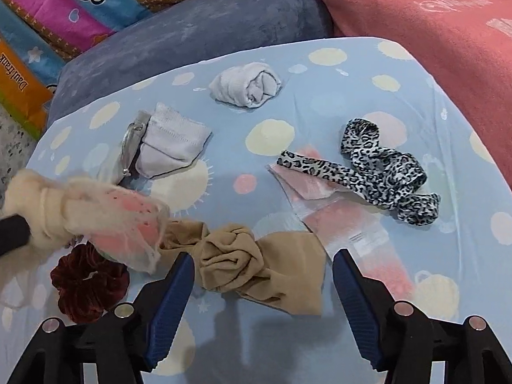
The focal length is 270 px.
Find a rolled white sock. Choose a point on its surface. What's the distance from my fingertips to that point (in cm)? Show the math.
Where the fingertips would meet: pixel (266, 264), depth ≈ 12.9 cm
Rolled white sock: pixel (249, 83), depth ≈ 25.1 cm
Ahead = object depth - fingertip depth = 25.1 - 12.9 = 12.2 cm
Right of the fingertips ≈ -1.6 cm
Down from the fingertips ≈ -14.0 cm
Total distance = √(ahead² + right² + down²) = √(12.2² + (-1.6)² + (-14.0)²) = 18.6 cm
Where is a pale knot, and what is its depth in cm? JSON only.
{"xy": [44, 211], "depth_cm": 10.7}
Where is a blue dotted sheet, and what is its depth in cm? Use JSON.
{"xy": [306, 376], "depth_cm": 13.3}
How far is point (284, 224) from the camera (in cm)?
19.3
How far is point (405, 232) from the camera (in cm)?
17.2
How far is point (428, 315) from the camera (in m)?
0.136
